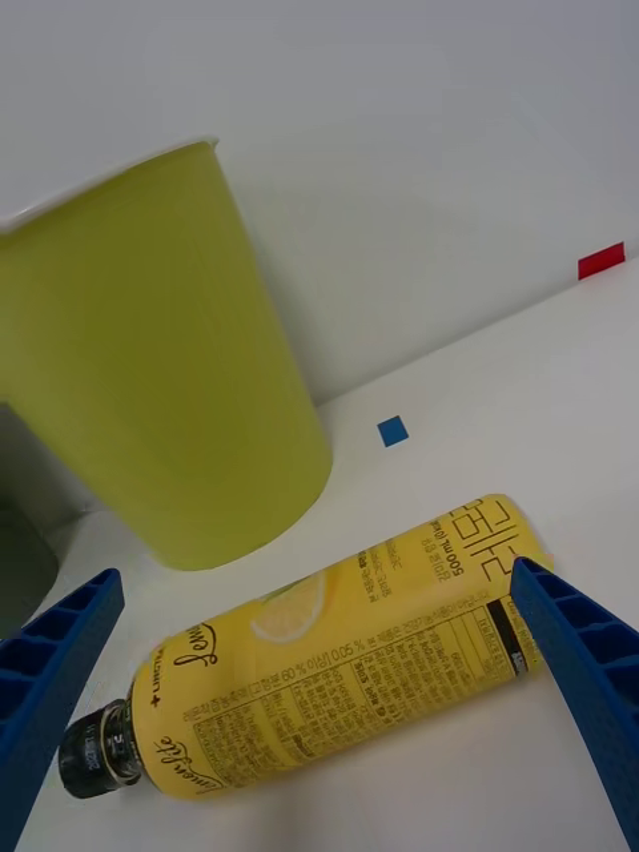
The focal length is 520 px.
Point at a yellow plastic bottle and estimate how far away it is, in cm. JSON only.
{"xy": [346, 654], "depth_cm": 17.8}
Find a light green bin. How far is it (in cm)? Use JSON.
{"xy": [155, 386], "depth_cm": 28.5}
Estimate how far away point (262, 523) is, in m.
0.345
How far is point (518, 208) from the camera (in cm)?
44.5
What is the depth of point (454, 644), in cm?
17.3
